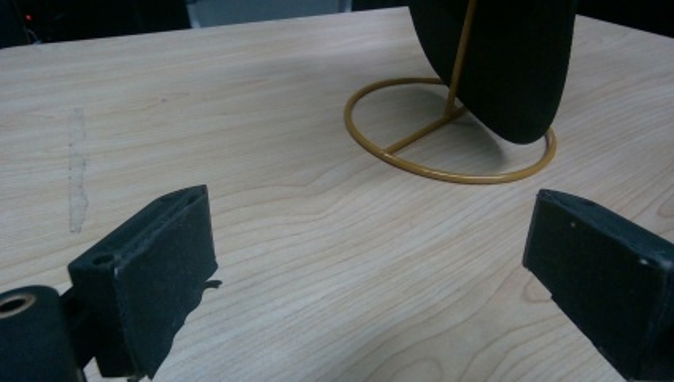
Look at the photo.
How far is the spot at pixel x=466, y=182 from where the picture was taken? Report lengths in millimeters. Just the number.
216
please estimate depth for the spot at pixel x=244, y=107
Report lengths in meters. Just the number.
0.285
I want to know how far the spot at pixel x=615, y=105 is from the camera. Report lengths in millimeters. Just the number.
311
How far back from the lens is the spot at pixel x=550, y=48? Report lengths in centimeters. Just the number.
16.9
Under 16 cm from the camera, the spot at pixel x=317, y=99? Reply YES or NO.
NO
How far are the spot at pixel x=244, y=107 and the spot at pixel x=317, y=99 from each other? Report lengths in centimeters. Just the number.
6.3
